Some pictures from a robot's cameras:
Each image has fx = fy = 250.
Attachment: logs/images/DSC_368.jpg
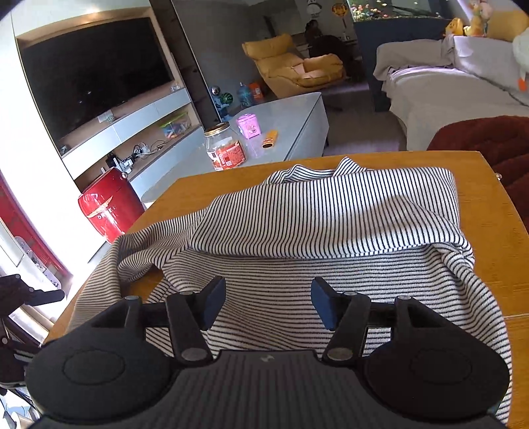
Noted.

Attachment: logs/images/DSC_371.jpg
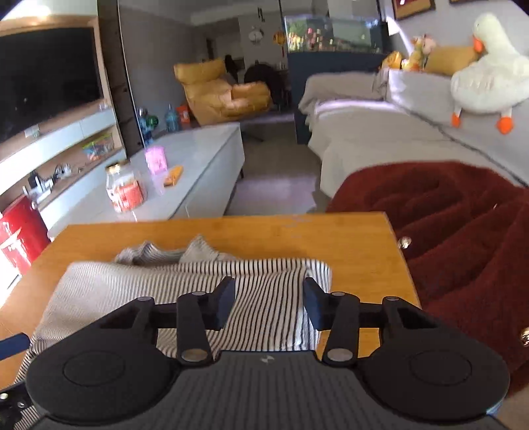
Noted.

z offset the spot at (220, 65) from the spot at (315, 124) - 986 mm
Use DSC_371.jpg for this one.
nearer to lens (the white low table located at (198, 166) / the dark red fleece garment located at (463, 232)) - The dark red fleece garment
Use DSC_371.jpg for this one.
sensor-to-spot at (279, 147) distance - 2188 mm
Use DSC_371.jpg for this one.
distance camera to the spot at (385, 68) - 1520 mm
